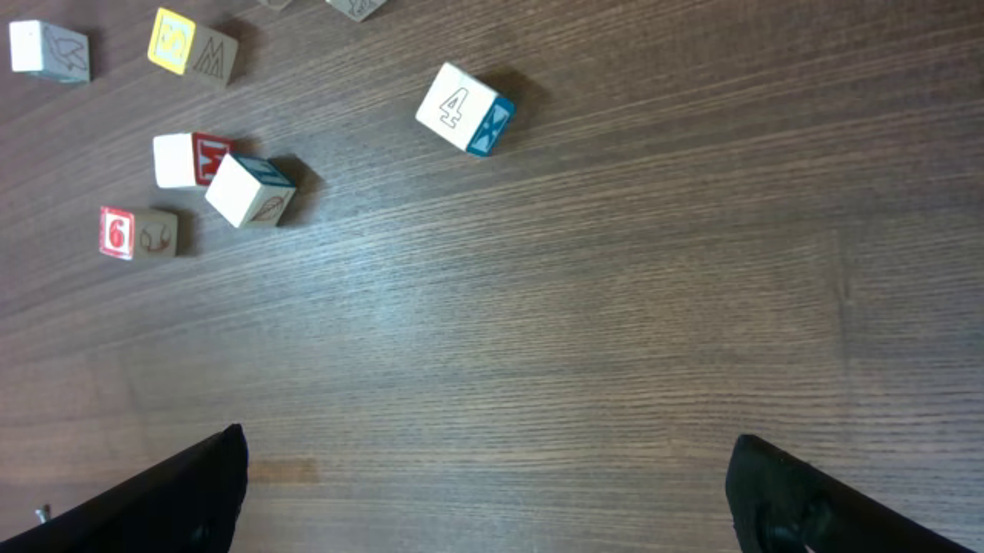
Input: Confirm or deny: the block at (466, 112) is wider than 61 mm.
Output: No.
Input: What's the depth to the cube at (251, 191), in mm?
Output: 269 mm.
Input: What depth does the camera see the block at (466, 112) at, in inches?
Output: It's about 8.9 in away.
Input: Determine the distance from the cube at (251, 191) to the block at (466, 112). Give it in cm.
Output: About 12.9 cm apart.
